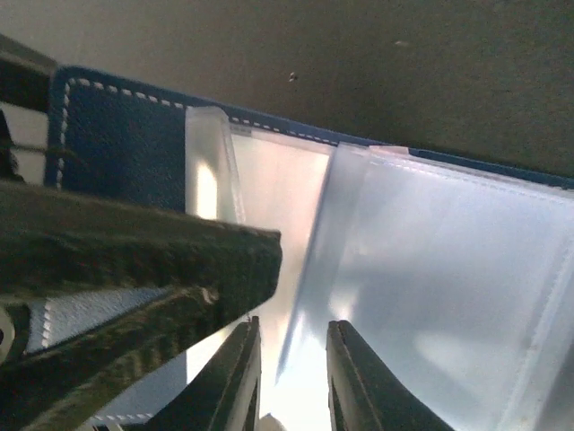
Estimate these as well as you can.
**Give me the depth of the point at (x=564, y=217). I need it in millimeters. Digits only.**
85

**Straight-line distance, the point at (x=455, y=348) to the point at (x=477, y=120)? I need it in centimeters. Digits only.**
6.3

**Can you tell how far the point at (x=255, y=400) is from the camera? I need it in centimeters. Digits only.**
8.9

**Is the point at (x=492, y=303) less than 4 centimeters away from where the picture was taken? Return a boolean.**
false

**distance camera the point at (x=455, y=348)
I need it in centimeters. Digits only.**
9.5

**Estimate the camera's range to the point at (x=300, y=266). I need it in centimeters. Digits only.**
12.0

